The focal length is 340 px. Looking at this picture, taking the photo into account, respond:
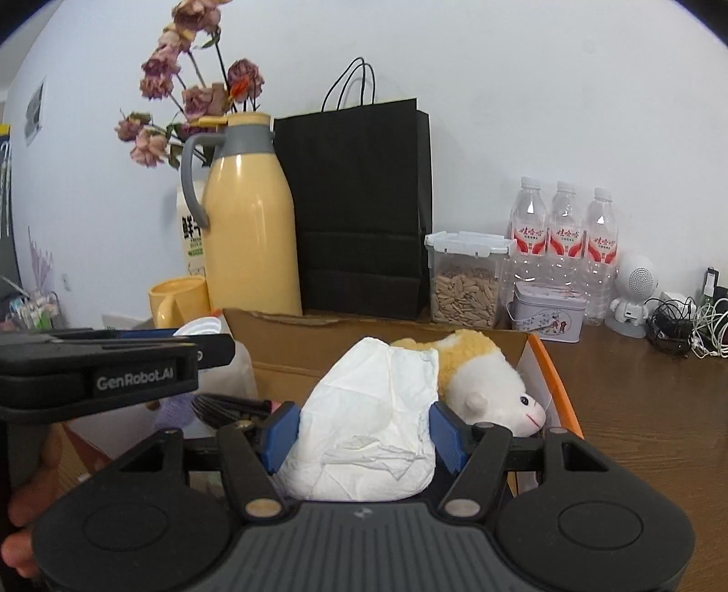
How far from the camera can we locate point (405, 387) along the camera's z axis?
5.72 inches

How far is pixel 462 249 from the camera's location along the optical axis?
41.6 centimetres

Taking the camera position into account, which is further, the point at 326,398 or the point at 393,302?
the point at 393,302

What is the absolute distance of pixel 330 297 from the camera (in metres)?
0.542

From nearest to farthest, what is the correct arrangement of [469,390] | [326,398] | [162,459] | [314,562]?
[314,562] < [162,459] < [326,398] < [469,390]

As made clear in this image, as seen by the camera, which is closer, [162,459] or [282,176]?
[162,459]

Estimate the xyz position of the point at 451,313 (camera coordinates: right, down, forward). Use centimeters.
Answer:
(12.2, -2.2, 47.0)

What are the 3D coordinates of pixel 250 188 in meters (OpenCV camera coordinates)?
(-0.146, -0.179, 0.390)

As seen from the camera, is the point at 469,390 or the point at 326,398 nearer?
the point at 326,398

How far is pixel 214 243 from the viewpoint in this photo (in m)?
0.407

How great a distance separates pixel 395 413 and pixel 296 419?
40mm

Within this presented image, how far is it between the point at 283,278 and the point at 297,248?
0.344 feet

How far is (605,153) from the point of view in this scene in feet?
1.296

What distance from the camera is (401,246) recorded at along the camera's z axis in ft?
1.549

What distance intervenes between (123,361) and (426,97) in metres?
0.578

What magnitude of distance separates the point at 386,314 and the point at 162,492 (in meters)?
0.472

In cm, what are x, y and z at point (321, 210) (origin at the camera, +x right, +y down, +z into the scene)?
(-6.7, -18.4, 50.4)

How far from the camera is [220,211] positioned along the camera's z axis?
0.387 m

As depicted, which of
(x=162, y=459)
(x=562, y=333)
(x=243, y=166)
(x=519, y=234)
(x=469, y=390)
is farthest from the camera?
(x=519, y=234)

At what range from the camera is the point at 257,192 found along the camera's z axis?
1.292 ft

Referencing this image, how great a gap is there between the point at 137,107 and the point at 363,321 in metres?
0.967

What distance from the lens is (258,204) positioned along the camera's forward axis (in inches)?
15.66

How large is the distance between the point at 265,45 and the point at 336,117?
0.319 metres
